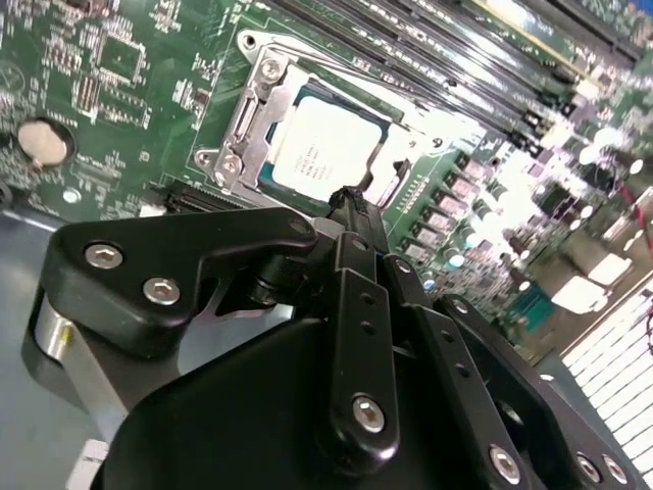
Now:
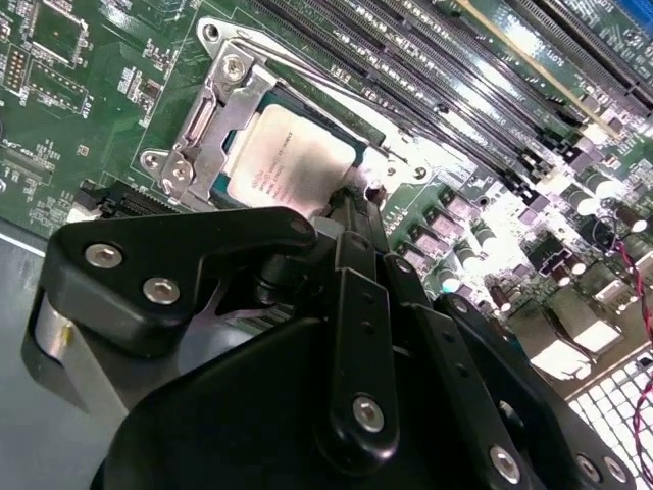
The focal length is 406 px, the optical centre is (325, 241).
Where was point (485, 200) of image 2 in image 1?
[496, 160]
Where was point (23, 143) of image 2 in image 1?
[94, 156]
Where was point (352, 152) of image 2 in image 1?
[378, 130]
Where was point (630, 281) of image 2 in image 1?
[634, 218]
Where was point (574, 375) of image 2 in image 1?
[592, 308]
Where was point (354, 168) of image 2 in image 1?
[381, 145]
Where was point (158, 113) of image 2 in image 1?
[208, 116]
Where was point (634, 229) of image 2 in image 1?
[632, 170]
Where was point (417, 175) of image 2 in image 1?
[435, 144]
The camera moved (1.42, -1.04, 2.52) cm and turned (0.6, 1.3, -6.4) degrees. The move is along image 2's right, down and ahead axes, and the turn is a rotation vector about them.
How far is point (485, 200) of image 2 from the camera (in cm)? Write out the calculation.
Match in image 1: (496, 160)
Lens distortion: small
Corrected for the turn = (496, 160) rotated by (-0.6, -1.3, 6.4) degrees = (493, 184)
Disparity in y = 184 − 200 = -16 px
Pixels from centre = 184 − 241 = -57 px
Depth = (focal length × move down − pixels from centre × move ahead) ÷ disparity = (406 × (-1.04) − (-57) × 2.52) ÷ (-16) = (-422.24 − (-143.64)) ÷ (-16) = -278.6 ÷ (-16) = 17.4 cm
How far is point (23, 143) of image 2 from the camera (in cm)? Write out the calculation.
Match in image 1: (94, 156)
Lens distortion: small
Corrected for the turn = (94, 156) rotated by (-0.6, -1.3, 6.4) degrees = (93, 133)
Disparity in x = 93 − 23 = 70 px
Pixels from centre = 93 − 325 = -232 px
Depth = (focal length × move right − pixels from centre × move ahead) ÷ disparity = (406 × 1.42 − (-232) × 2.52) ÷ 70 = (576.52 − (-584.64)) ÷ 70 = 1161.16 ÷ 70 = 16.6 cm
